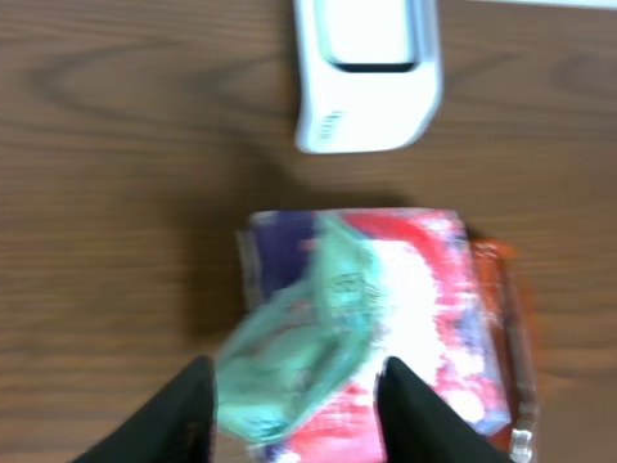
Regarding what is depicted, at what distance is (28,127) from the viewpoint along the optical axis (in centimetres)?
26.0

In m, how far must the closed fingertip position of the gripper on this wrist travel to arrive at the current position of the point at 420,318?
0.13

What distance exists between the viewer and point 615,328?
311mm

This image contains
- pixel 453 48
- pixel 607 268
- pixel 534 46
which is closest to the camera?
pixel 607 268

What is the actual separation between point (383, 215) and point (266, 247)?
69 mm

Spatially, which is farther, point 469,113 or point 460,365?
point 469,113

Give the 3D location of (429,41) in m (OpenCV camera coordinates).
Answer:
(0.077, -0.122, 0.269)

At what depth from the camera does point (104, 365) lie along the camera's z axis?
8.95 inches

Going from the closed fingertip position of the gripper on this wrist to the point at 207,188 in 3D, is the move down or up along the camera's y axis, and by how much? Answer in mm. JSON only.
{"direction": "up", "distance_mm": 62}

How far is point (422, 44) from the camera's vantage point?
0.27m

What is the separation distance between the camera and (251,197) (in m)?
0.28

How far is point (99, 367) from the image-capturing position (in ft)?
0.74

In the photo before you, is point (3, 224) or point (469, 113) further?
point (469, 113)

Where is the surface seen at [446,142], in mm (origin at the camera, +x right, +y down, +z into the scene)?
(109, -71, 334)

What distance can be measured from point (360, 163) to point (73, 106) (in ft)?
0.66

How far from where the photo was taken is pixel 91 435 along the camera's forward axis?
0.707 ft

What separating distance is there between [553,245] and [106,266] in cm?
31.8

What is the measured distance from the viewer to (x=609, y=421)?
0.29m

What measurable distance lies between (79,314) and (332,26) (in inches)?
8.90

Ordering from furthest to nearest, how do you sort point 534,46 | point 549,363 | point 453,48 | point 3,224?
1. point 534,46
2. point 453,48
3. point 549,363
4. point 3,224

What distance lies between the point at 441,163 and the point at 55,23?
0.30 m

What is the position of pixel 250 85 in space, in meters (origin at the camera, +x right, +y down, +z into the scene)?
(-0.044, -0.109, 0.309)

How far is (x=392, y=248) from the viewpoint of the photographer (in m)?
0.22

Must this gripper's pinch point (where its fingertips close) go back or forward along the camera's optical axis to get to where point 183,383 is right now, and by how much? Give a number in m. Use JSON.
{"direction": "back", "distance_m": 0.018}

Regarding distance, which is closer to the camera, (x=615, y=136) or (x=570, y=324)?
(x=570, y=324)

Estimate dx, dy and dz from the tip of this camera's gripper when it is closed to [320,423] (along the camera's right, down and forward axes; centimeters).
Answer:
(1.0, 5.5, 9.8)

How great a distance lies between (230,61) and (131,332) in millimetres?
206
